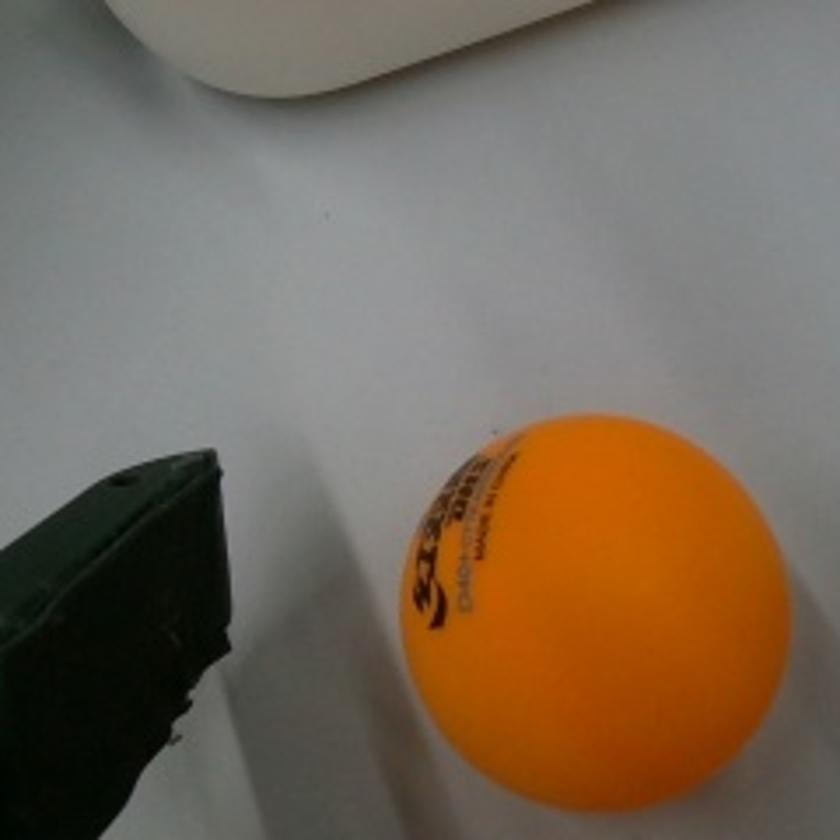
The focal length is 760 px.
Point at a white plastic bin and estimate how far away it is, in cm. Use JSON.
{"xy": [306, 36], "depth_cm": 12.6}
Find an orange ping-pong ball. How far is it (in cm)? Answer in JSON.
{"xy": [593, 614], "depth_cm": 6.5}
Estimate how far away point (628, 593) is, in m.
0.07
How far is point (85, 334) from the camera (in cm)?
12.4
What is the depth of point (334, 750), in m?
0.10
